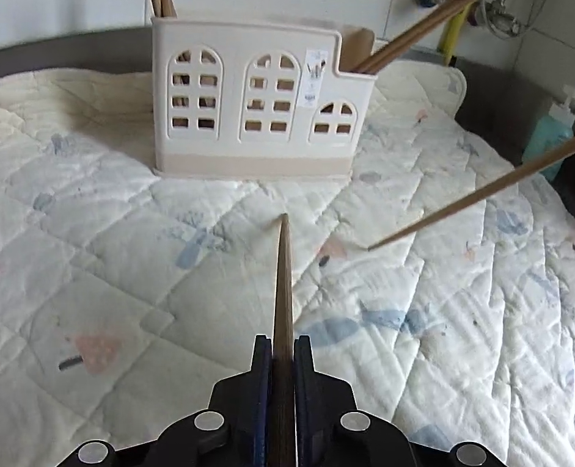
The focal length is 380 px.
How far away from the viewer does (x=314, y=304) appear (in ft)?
0.782

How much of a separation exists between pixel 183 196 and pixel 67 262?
0.366ft

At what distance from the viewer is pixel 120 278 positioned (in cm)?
22.8

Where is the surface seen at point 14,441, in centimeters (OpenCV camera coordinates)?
(-13.8, 10.3, 13.0)

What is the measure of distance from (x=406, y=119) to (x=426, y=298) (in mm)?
369

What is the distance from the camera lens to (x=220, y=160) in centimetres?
32.8

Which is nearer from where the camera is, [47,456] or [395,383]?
[47,456]

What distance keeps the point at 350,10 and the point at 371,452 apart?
0.529 meters

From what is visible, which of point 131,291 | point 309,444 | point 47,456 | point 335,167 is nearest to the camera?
point 309,444

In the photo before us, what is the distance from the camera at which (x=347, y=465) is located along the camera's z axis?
68 millimetres

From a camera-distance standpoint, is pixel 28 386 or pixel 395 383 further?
pixel 395 383

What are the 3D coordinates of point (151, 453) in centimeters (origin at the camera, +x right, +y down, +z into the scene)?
(-2.8, 4.5, 6.5)

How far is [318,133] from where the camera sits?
332 millimetres

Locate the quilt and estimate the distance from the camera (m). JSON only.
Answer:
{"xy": [37, 285], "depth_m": 0.209}

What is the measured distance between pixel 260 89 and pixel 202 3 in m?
0.205

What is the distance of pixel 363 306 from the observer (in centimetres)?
24.2

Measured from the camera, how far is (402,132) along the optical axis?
1.636 feet

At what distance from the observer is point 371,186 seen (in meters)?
0.365
